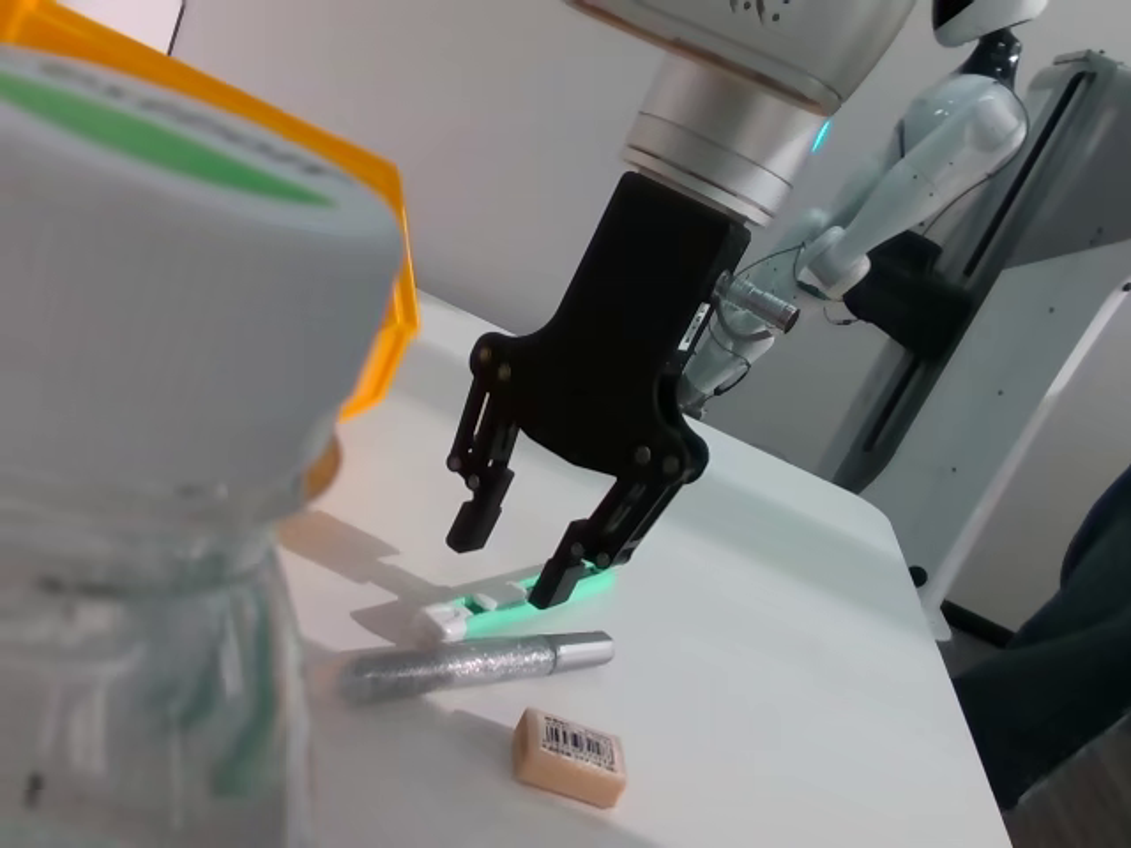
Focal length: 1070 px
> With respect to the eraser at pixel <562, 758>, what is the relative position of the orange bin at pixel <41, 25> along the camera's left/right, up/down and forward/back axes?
left 8.6 inches; up 10.5 inches; forward 5.5 inches
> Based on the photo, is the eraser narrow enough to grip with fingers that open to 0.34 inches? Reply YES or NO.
NO
